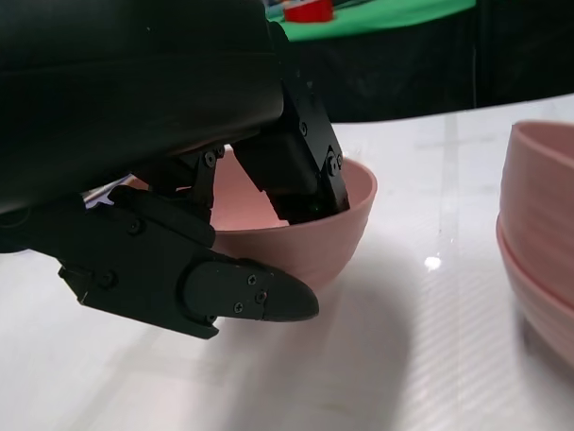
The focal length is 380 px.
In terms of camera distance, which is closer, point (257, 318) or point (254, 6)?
point (254, 6)

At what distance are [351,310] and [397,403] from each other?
0.060 metres

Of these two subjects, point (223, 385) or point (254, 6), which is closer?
point (254, 6)

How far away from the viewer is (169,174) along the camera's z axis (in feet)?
0.394

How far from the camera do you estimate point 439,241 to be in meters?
0.240

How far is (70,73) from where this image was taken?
55mm

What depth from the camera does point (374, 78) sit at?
0.642m

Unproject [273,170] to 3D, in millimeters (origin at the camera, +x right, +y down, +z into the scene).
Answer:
(-5, -16, 133)

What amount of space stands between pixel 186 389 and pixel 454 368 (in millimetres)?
134

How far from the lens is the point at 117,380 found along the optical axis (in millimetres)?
218

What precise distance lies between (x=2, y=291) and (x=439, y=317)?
397 millimetres

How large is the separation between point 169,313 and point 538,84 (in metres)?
0.675

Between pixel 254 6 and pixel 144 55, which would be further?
pixel 254 6

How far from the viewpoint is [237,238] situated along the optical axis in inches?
5.40

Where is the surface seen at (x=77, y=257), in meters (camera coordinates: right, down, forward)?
(-0.046, 0.009, 0.082)

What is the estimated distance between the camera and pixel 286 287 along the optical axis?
126 millimetres

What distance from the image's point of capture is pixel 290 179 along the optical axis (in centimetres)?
13.5

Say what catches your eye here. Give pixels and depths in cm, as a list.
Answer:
- bowl (348, 215): 14.5 cm
